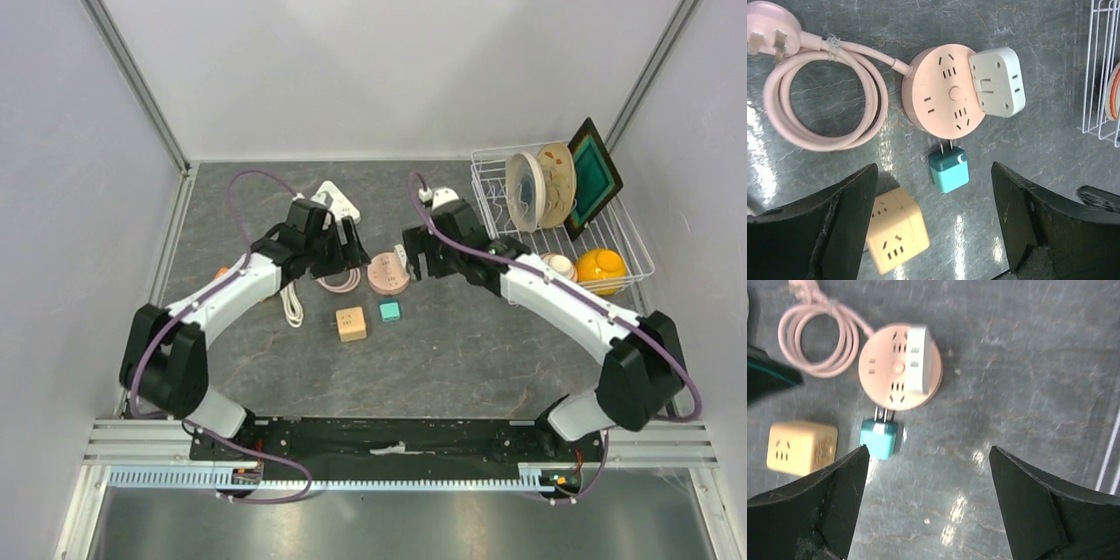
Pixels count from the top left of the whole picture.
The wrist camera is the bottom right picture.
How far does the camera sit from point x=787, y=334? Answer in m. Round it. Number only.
0.31
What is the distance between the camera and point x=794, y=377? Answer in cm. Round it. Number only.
17
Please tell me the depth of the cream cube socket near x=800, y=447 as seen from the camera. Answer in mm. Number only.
261
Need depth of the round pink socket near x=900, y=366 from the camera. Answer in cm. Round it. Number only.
27
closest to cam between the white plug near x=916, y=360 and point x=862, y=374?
white plug near x=916, y=360
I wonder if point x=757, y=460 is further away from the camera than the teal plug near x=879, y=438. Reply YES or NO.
YES
